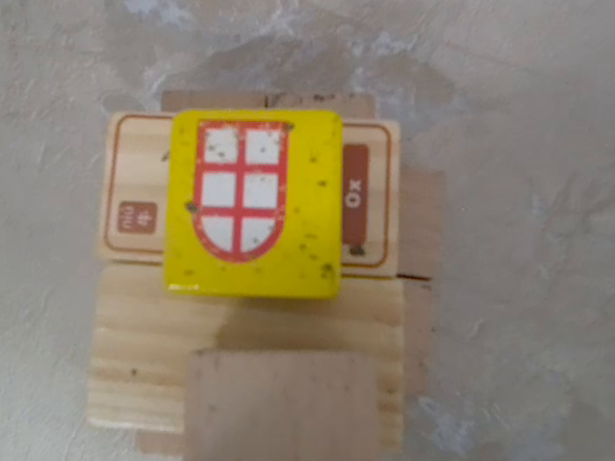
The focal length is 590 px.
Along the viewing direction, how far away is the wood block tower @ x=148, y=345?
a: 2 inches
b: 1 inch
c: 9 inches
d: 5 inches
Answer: d: 5 inches
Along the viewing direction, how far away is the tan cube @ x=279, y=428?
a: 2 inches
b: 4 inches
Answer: b: 4 inches
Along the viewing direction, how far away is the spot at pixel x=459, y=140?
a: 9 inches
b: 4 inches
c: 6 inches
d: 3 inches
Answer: c: 6 inches
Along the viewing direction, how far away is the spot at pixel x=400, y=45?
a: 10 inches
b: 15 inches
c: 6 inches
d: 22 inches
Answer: c: 6 inches
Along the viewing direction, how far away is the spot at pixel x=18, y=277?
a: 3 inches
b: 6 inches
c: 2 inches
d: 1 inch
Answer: b: 6 inches
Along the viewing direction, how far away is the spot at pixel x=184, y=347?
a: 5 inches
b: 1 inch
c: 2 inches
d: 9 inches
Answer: a: 5 inches
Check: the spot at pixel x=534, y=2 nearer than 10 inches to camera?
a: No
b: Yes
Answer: b: Yes
